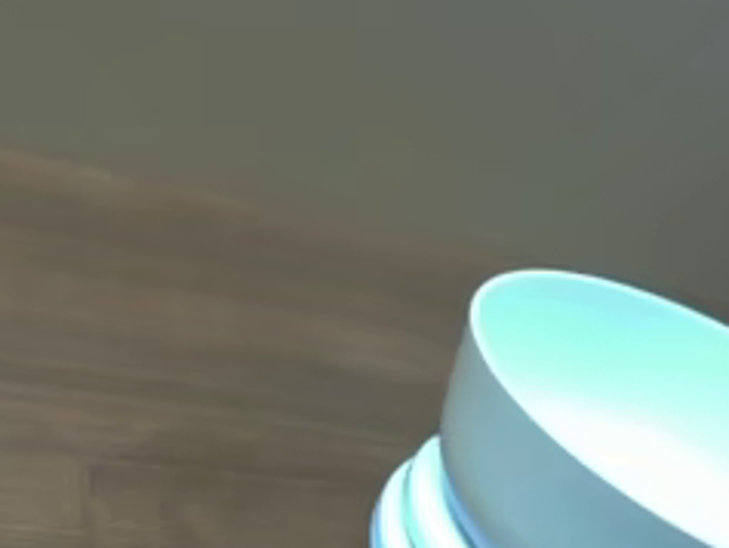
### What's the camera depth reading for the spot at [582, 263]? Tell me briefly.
Looks like 74.7 cm.

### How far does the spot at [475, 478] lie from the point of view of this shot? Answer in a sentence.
Its depth is about 31.8 cm.

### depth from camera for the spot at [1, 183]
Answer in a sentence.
It's about 52.8 cm away.

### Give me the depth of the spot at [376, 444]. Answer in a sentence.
The spot at [376, 444] sits about 44.4 cm away.

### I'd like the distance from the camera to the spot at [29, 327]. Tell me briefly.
Approximately 41.7 cm.

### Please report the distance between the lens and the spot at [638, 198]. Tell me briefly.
About 73.0 cm.

